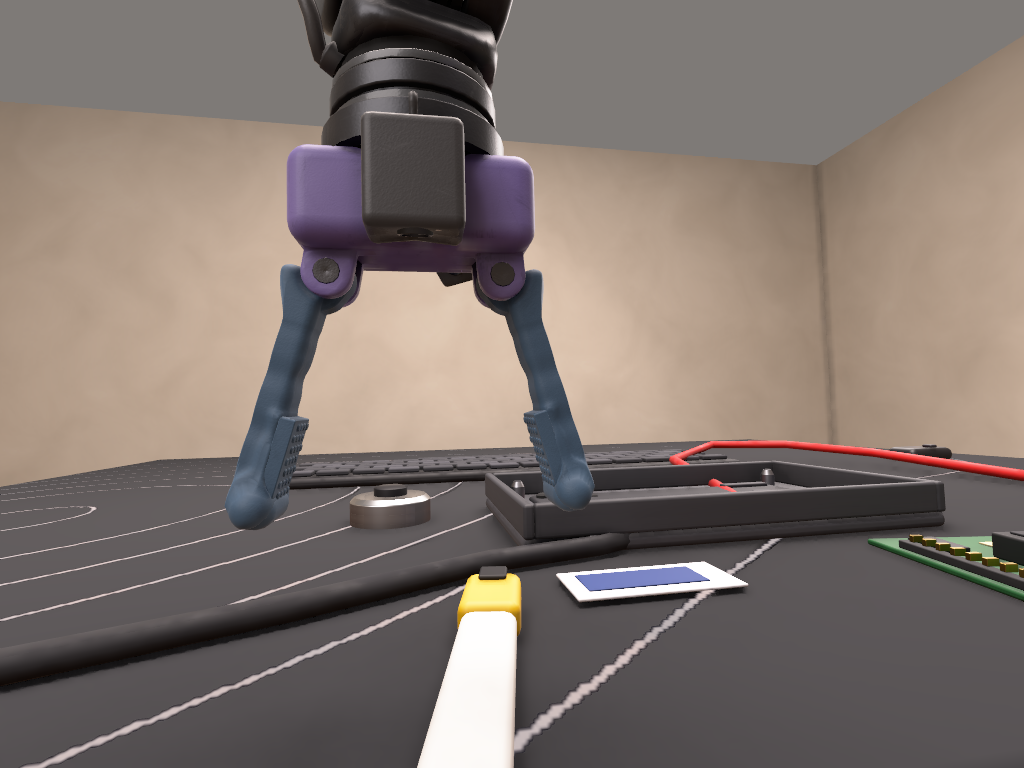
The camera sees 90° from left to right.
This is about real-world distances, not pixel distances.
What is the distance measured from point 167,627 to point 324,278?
19.9cm

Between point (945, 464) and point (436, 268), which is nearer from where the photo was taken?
point (436, 268)

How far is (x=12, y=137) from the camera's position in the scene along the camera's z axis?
7.054 ft

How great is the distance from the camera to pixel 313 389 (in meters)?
2.309

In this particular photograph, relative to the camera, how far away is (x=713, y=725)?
0.601 ft

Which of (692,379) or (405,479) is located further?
(692,379)

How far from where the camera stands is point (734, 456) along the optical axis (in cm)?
122.6

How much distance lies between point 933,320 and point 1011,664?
2.624 meters

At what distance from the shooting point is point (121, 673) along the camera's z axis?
23.1 cm

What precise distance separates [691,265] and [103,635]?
280.8 centimetres

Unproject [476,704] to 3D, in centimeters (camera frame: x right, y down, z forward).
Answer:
(-1.2, 10.8, 17.2)

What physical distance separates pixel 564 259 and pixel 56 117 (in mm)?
2303

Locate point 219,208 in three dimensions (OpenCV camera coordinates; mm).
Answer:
(-1307, -784, 2283)

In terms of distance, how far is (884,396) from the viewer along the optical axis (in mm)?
2476

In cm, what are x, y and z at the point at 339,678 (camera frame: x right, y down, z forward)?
(-7.5, 12.8, 22.2)

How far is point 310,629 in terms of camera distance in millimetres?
275

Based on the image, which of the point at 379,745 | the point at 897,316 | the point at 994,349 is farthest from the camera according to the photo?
the point at 897,316

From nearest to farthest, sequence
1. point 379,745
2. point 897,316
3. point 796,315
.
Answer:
1. point 379,745
2. point 897,316
3. point 796,315

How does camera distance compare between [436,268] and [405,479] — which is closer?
[436,268]

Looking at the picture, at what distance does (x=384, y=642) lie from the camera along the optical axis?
25.7 cm

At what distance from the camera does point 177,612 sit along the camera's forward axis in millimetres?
303

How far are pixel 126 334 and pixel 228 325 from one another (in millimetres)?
403

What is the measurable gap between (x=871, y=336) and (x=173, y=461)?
2.996 metres
